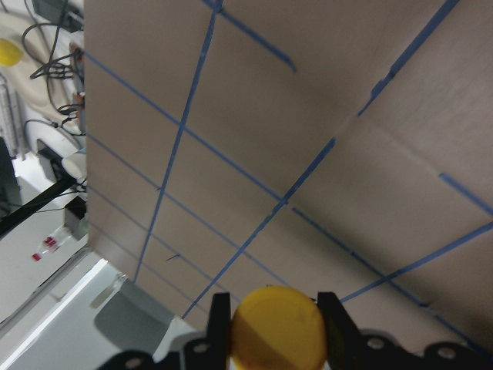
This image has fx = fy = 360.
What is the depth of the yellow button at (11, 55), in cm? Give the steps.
Physical size ~ 6.2 cm
Endpoints: (11, 42), (11, 65)
Apparent size = 65 - 42 = 23 px
Distance from the camera = focal length * physical size / apparent size = 360 * 6.2 / 23 = 97.0 cm
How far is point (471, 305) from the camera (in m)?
0.603
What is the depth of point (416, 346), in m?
0.756
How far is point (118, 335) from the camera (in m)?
2.149
